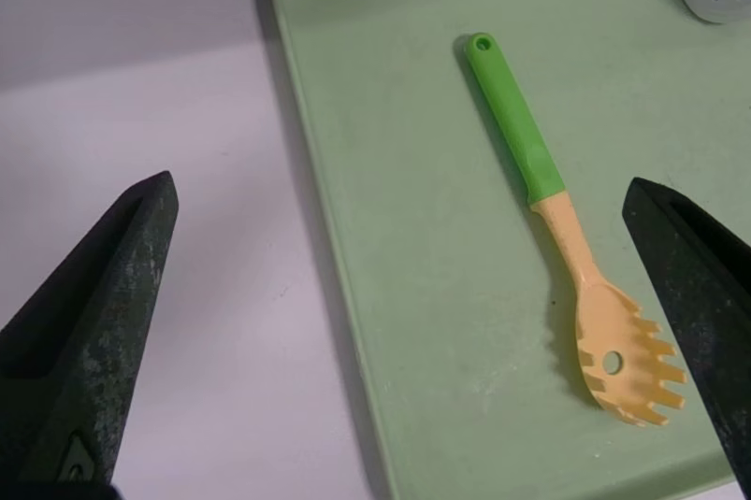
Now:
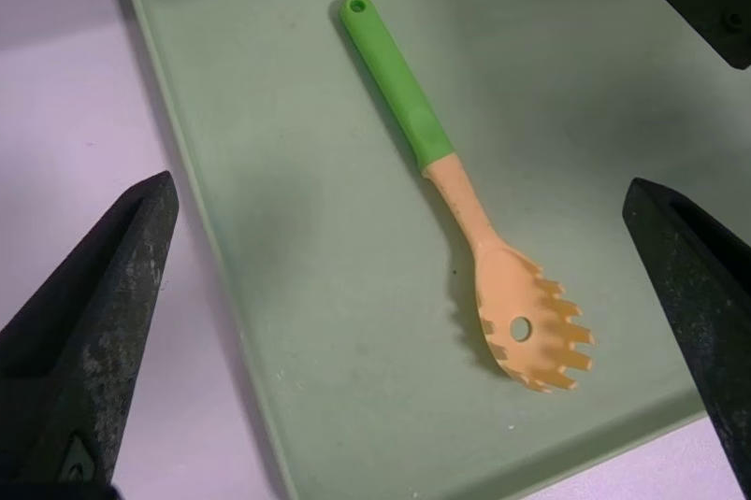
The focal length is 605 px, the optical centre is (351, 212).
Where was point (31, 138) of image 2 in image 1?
[174, 144]
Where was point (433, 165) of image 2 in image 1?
[545, 201]
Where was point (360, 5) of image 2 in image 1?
[485, 43]
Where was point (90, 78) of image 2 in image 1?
[230, 92]
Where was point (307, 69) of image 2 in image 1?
[430, 99]
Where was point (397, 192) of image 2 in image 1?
[506, 223]
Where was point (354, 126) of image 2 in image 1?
[471, 157]
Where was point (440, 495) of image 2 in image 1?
out of view
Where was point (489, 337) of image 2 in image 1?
[586, 369]
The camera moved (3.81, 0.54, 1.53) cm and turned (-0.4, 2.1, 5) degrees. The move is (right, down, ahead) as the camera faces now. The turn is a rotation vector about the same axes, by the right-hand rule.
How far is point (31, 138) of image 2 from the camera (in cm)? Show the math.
In image 1: (174, 144)
Lens distortion: small
Corrected for the turn = (174, 144) rotated by (0.4, -2.1, -5) degrees = (144, 156)
Parallax in x = 144 - 31 = 113 px
Pixels from centre = 144 - 351 = -207 px
Depth = (focal length × move right - pixels from centre × move ahead) / parallax = (605 × 3.81 - (-207) × 1.53) / 113 = (2305.05 - (-316.71)) / 113 = 2621.76 / 113 = 23.2 cm
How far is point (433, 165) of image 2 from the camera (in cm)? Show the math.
In image 1: (545, 201)
Lens distortion: small
Corrected for the turn = (545, 201) rotated by (0.4, -2.1, -5) degrees = (519, 181)
Parallax in x = 519 - 433 = 86 px
Pixels from centre = 519 - 351 = 168 px
Depth = (focal length × move right - pixels from centre × move ahead) / parallax = (605 × 3.81 - 168 × 1.53) / 86 = (2305.05 - 257.04) / 86 = 2048.01 / 86 = 23.8 cm
